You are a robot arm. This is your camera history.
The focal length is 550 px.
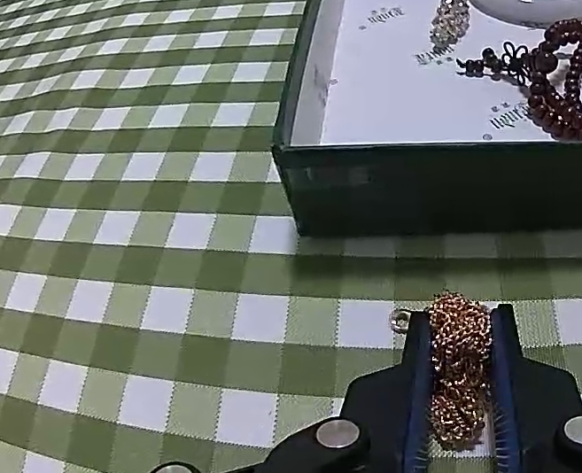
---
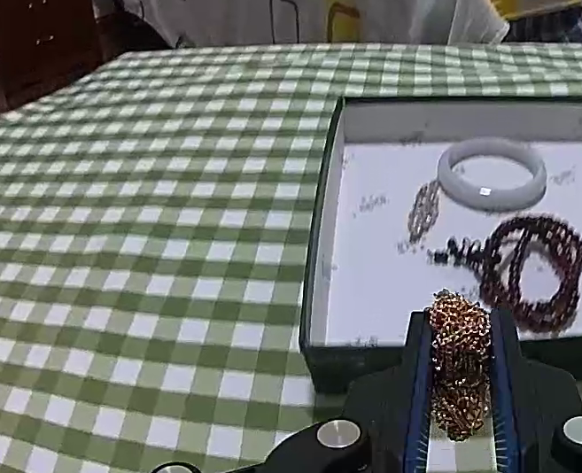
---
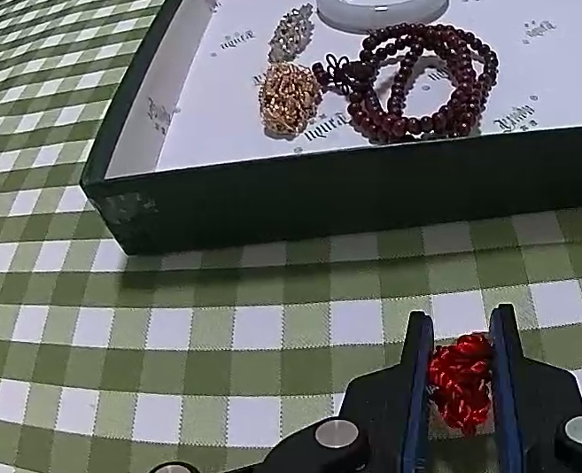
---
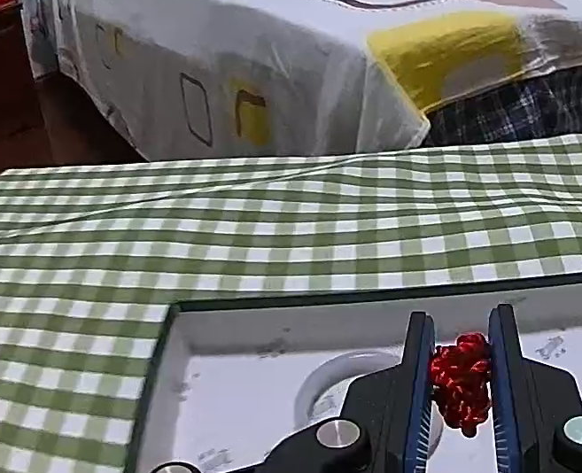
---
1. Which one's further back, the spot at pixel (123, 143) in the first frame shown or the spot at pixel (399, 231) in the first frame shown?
The spot at pixel (123, 143) in the first frame shown.
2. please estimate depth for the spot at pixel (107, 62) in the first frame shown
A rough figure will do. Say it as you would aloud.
Two hundred fifty-five millimetres.
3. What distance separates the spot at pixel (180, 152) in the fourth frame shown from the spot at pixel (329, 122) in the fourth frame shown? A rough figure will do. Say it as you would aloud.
Four hundred ninety-five millimetres.
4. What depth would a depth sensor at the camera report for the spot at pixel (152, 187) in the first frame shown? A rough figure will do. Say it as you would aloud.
One hundred ninety-one millimetres.
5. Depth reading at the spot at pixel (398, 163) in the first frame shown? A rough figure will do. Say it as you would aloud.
One hundred thirty-one millimetres.
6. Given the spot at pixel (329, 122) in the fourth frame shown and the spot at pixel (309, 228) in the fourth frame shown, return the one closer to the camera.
The spot at pixel (309, 228) in the fourth frame shown.
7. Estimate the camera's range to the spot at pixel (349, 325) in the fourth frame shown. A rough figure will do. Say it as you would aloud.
Two hundred eighty millimetres.
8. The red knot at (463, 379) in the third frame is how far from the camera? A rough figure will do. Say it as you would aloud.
One hundred seven millimetres.
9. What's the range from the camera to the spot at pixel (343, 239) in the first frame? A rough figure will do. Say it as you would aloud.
One hundred sixty millimetres.
